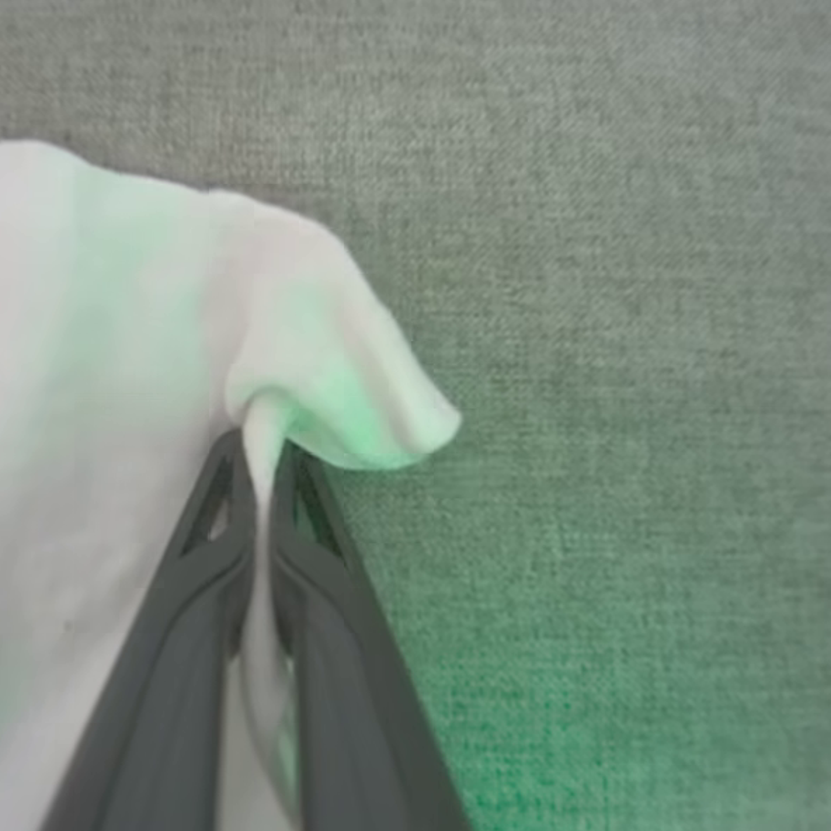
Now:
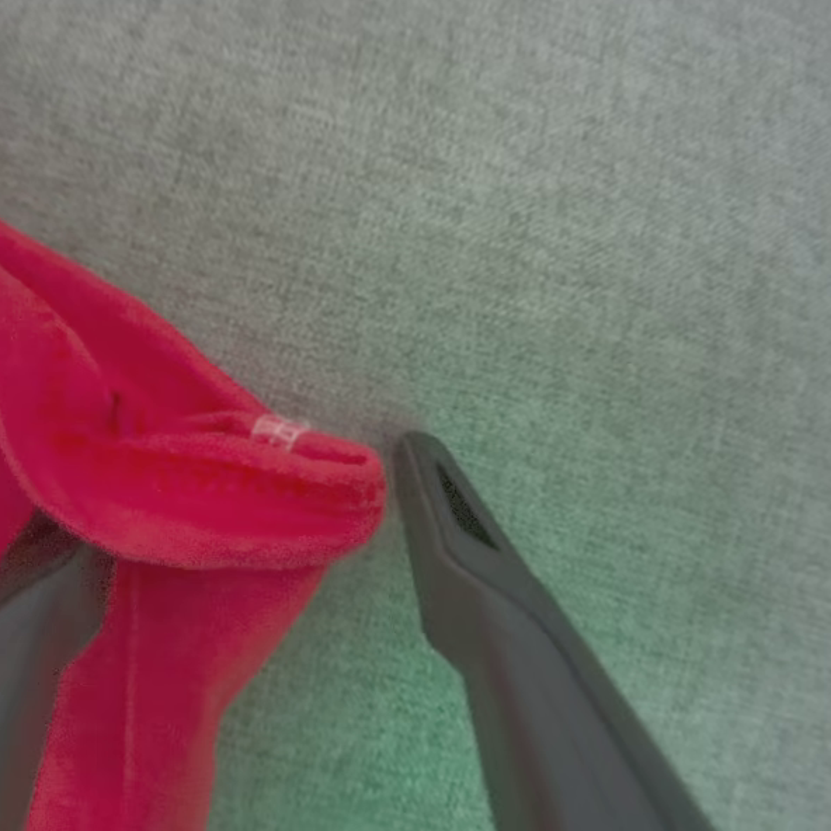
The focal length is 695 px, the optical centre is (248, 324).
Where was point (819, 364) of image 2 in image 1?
[673, 418]
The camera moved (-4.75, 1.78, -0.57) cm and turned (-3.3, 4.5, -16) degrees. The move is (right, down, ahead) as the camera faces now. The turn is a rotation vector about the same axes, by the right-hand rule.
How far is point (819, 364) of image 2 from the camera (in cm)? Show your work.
Match in image 1: (673, 418)
Lens distortion: too large to triangulate
Depth ≈ 11.8 cm
